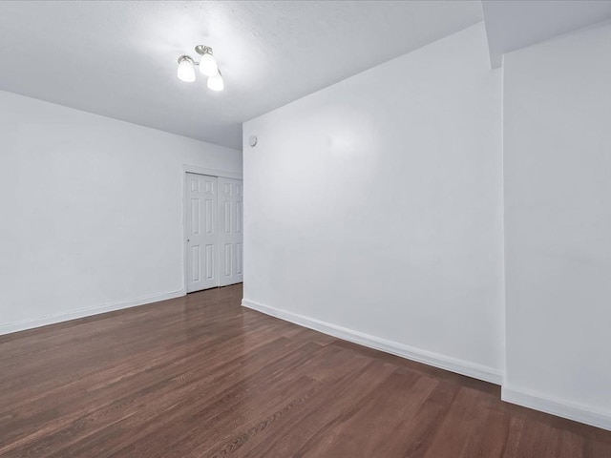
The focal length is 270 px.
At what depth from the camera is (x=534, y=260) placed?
5.64ft

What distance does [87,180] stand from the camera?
353cm

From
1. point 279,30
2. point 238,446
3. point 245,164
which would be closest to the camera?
point 238,446

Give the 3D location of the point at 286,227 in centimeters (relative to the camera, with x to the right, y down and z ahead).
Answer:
(-23, -2, 335)

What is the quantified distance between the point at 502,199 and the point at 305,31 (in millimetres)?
1867

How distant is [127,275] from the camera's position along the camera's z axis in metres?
3.88

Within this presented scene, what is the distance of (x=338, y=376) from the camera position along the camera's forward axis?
210 centimetres

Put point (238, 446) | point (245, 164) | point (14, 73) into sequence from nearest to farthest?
point (238, 446)
point (14, 73)
point (245, 164)

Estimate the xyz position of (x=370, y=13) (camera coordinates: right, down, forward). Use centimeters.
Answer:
(45, -148, 188)

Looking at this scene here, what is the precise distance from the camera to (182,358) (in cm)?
240

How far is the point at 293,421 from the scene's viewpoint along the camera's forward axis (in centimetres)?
162

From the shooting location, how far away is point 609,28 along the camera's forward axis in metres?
1.52

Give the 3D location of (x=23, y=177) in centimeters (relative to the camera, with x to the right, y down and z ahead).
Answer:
(-316, -57, 306)

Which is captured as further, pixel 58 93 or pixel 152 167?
pixel 152 167

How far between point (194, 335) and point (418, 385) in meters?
2.19

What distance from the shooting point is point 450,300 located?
84.4 inches

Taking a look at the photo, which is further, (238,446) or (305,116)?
(305,116)

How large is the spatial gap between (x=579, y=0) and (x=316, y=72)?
5.89ft

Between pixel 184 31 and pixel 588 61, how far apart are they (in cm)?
258

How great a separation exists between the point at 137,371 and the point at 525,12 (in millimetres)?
3463

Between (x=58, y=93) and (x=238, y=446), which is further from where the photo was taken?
(x=58, y=93)

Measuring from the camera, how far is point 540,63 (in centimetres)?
169

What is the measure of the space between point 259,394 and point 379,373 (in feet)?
3.05
